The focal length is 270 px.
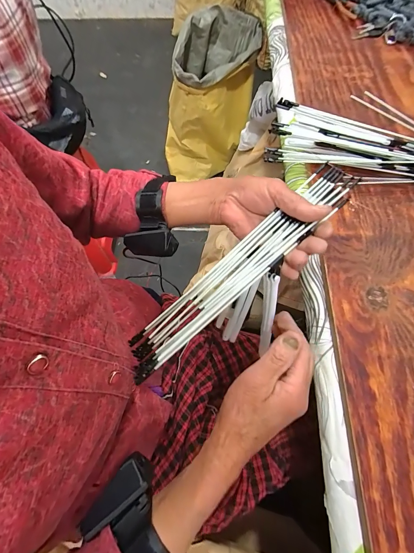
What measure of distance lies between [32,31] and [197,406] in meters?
0.96

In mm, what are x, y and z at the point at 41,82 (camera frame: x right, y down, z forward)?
(-435, -510, 710)

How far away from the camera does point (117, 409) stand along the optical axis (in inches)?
9.63

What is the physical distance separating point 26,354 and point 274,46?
83.1cm

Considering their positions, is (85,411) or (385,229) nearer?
(85,411)

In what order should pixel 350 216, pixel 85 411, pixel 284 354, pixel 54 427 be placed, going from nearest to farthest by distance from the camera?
1. pixel 54 427
2. pixel 85 411
3. pixel 284 354
4. pixel 350 216

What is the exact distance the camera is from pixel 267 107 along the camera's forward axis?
814 mm

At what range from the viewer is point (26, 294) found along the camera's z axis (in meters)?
0.17

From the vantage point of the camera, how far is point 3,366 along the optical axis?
5.73 inches

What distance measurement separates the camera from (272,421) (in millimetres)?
232

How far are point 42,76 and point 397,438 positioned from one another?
104.0 centimetres

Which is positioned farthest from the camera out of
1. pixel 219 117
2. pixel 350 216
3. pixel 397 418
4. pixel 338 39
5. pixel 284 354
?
pixel 219 117

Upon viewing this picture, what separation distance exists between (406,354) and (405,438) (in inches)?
3.44

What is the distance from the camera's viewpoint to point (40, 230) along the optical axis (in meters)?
0.19

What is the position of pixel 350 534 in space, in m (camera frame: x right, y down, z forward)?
(0.136, 0.244, 0.256)

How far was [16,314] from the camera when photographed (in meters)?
0.16

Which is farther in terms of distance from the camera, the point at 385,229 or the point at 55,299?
the point at 385,229

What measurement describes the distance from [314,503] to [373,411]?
74.4 centimetres

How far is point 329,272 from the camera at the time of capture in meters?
0.36

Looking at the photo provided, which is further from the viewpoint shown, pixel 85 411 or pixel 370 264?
pixel 370 264

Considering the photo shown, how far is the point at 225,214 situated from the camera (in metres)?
0.32

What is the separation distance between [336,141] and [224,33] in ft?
3.35

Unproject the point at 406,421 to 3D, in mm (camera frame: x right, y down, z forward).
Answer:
(206, 150, 279)
